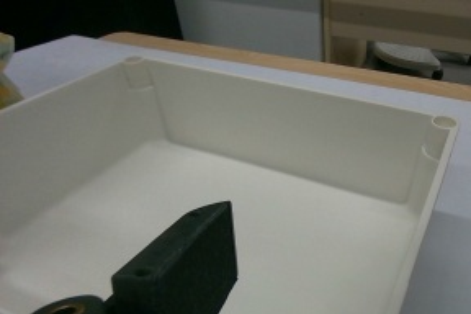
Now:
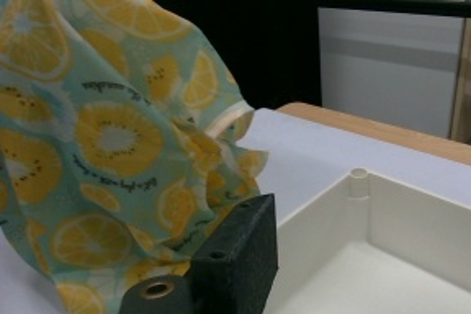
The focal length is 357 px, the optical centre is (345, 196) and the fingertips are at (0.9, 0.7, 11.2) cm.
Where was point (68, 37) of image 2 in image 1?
out of view
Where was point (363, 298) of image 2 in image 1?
[154, 186]
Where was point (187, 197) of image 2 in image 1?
out of view
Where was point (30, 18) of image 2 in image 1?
out of view
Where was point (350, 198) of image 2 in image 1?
[131, 90]
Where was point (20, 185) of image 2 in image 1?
out of view
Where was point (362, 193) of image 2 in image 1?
[143, 83]
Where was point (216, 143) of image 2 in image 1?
out of view
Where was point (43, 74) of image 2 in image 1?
out of view
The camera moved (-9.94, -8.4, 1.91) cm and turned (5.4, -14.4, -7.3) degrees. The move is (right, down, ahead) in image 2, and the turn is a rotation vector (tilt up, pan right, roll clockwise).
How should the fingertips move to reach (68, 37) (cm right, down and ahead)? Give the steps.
Same point in image 1: out of view, so can't triangulate
Depth ≈ 17.1 cm
Right of the camera ≈ -13.4 cm
Down from the camera ≈ -7.7 cm
From the fingertips = (right, down, depth) - fingertips = (-13.4, -7.7, 17.1) - (0.9, 0.7, 11.2) = (-14.3, -8.4, 5.9) cm
If I closed now, would that point be between the fingertips? no
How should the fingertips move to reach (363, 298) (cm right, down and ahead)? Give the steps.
Same point in image 1: (154, 186)
Lens distortion: small
With the camera's turn undone = (154, 186) rotated by (-5.4, 14.4, 7.3) degrees = (258, 203)
Parallax in x = 258 - 363 = -105 px
Pixels from centre = 258 - 345 = -87 px
Depth = (focal length × move right - pixels from centre × move ahead) / parallax = (357 × (-9.94) - (-87) × 1.91) / (-105) = (-3548.58 - (-166.17)) / (-105) = -3382.41 / (-105) = 32.2 cm
Right of the camera = (x - centre x) × depth / focal length = (363 - 345) × 32.2 / 357 = 1.6 cm
Down from the camera = (y - centre y) × depth / focal length = (298 - 196) × 32.2 / 357 = 9.2 cm
From the fingertips = (right, down, depth) - fingertips = (1.6, 9.2, 32.2) - (0.9, 0.7, 11.2) = (0.7, 8.5, 21.0) cm
If I closed now, would that point be between the fingertips? no
